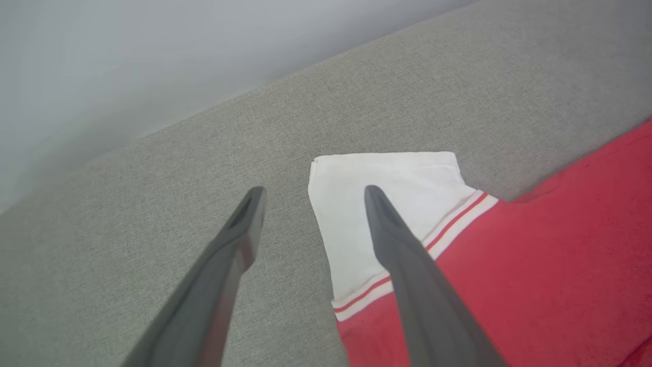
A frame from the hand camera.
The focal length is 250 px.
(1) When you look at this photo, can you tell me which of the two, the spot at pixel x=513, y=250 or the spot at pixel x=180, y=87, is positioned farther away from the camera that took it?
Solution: The spot at pixel x=180, y=87
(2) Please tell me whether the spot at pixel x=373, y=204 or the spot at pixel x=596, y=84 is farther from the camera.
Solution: The spot at pixel x=596, y=84
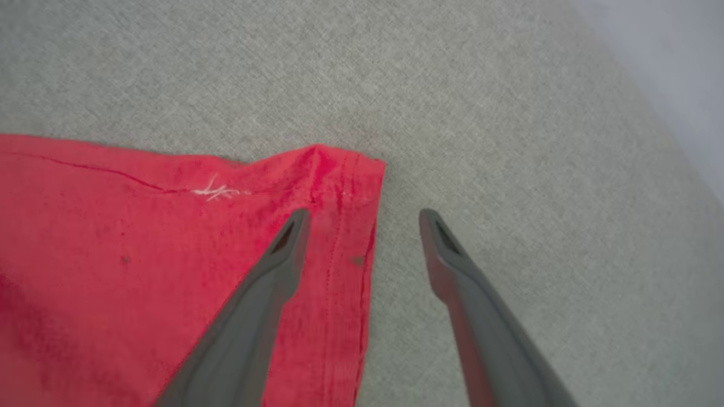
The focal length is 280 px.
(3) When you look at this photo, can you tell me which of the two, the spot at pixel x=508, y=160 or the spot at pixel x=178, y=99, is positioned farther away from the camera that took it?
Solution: The spot at pixel x=508, y=160
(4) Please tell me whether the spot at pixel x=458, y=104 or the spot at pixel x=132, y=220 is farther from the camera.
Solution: The spot at pixel x=458, y=104
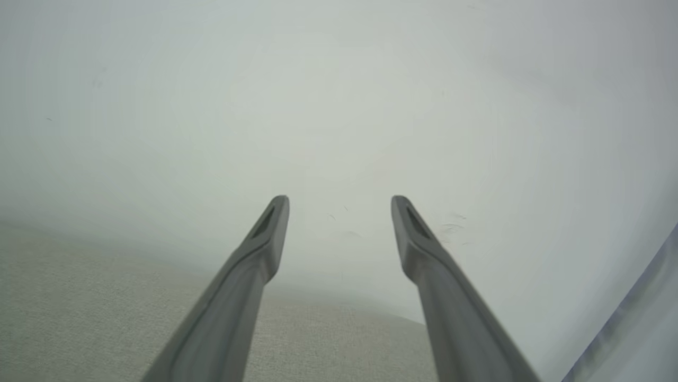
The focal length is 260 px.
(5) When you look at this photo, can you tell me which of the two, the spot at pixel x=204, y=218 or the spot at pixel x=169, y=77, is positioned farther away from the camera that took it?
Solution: The spot at pixel x=204, y=218
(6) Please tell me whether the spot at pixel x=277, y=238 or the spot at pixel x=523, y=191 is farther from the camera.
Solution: The spot at pixel x=523, y=191
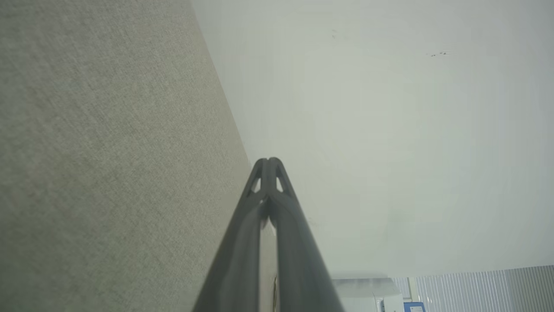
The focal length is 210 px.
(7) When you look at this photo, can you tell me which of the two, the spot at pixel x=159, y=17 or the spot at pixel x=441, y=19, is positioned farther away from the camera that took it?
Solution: The spot at pixel x=441, y=19
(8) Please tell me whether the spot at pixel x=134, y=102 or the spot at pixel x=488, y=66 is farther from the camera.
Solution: The spot at pixel x=488, y=66
